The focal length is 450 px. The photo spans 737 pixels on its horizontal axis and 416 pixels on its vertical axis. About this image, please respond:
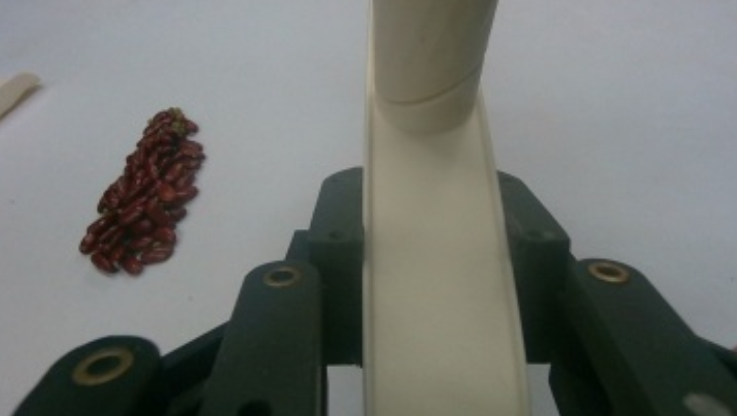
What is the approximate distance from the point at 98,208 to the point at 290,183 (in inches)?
4.29

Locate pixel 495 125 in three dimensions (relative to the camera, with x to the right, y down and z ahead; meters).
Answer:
(0.070, -0.046, 0.246)

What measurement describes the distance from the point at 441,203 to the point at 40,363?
0.206m

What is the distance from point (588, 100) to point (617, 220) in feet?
0.284

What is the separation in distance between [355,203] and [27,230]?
252 mm

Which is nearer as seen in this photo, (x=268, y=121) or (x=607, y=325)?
(x=607, y=325)

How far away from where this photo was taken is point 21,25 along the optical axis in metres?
0.458

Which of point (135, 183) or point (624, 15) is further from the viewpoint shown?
point (624, 15)

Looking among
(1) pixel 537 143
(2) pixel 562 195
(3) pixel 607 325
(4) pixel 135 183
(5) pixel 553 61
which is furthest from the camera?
(5) pixel 553 61

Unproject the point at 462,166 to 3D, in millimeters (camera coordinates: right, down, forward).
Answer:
(19, -8, 89)

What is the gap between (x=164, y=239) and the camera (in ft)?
0.757

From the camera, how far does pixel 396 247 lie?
0.268 feet

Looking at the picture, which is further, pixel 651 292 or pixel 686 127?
pixel 686 127

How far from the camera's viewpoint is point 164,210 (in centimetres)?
24.1

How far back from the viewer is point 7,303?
0.743ft

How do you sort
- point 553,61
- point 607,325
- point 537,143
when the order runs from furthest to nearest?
point 553,61 → point 537,143 → point 607,325

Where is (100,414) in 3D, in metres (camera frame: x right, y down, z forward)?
(-0.030, 0.023, 0.051)

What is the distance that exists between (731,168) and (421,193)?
0.192 m

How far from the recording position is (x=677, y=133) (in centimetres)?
21.8

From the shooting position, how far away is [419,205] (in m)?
0.086

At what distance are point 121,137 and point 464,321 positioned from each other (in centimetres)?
29.8

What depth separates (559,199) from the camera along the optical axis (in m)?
0.206

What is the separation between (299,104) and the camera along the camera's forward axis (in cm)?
29.3
